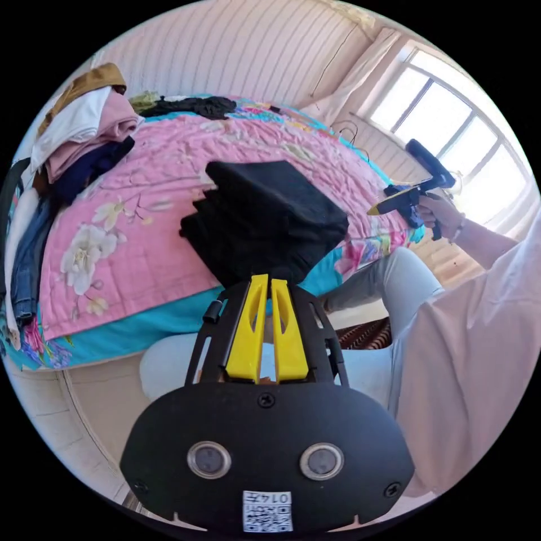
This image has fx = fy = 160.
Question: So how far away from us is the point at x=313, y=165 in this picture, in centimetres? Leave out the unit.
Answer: 53.4

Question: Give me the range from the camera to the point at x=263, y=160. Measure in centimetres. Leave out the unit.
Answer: 44.0

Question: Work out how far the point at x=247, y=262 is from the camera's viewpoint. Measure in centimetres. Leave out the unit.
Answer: 25.6

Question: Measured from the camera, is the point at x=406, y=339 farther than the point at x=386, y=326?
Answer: no

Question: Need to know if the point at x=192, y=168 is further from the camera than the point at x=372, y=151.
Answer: no

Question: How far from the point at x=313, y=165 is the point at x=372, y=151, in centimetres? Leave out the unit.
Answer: 180.8

